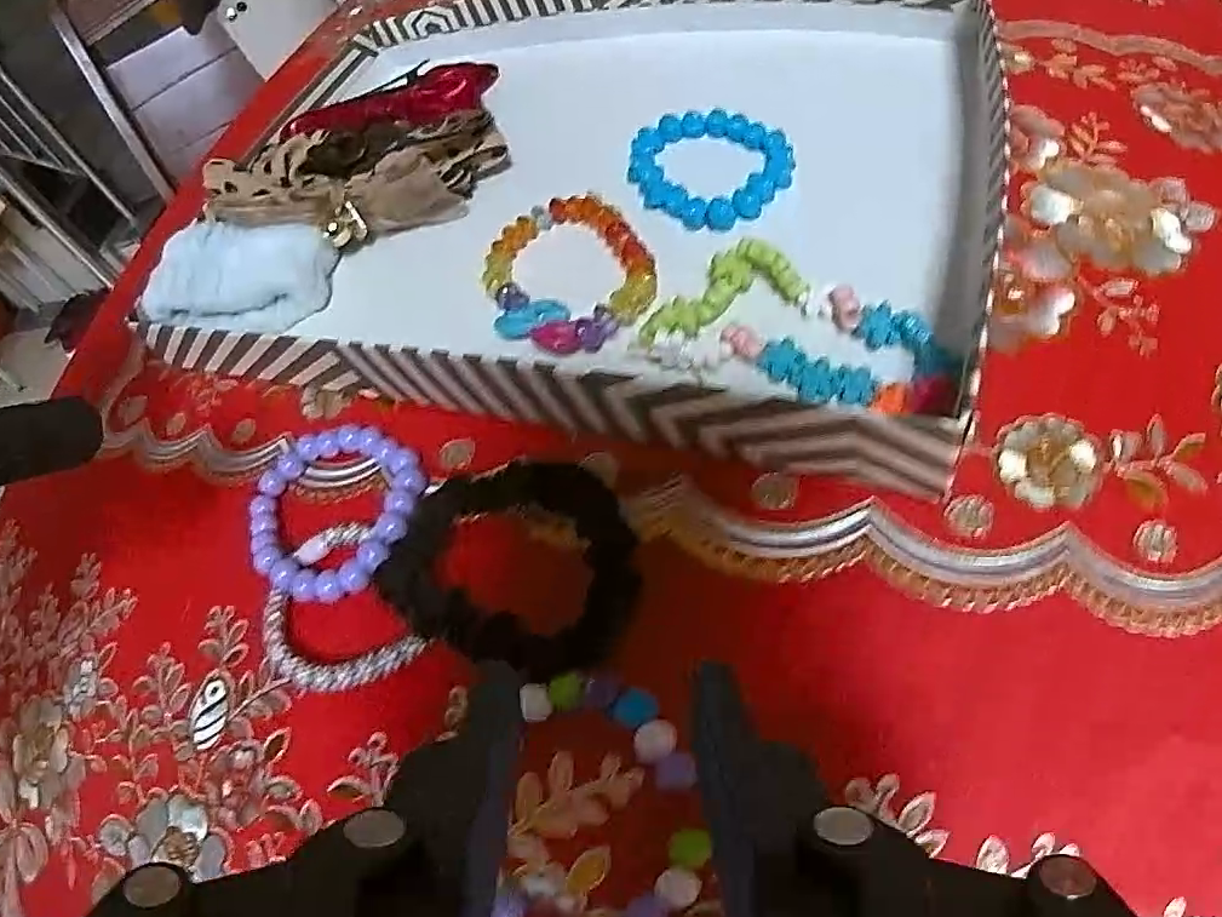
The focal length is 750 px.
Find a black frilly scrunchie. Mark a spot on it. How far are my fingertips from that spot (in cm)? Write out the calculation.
Where the fingertips would meet: at (599, 701), depth ≈ 12.9 cm
Black frilly scrunchie: at (440, 612), depth ≈ 19.6 cm
Ahead = object depth − fingertip depth = 19.6 − 12.9 = 6.7 cm
Right of the fingertips ≈ -4.2 cm
Down from the fingertips ≈ -0.5 cm
Total distance = √(ahead² + right² + down²) = √(6.7² + (-4.2)² + (-0.5)²) = 7.9 cm
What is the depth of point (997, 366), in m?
0.183
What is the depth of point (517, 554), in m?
0.204
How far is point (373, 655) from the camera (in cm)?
20.0
